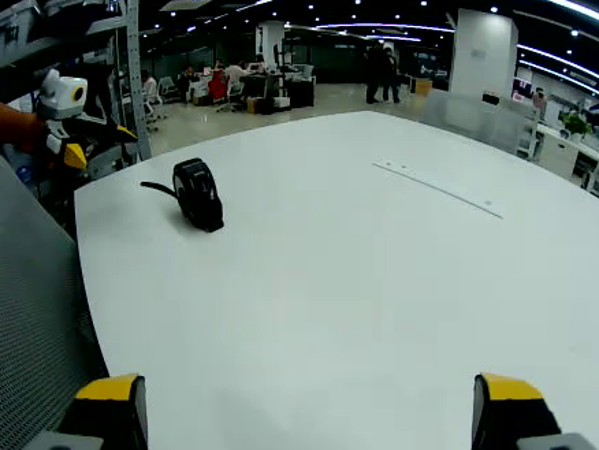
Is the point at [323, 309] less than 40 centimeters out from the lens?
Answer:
yep
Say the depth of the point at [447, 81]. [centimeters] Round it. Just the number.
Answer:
513
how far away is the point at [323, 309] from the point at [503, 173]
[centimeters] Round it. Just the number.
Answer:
70
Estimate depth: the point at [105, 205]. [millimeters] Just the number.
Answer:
476
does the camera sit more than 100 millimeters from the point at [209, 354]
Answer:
yep
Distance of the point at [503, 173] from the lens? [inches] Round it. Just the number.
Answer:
25
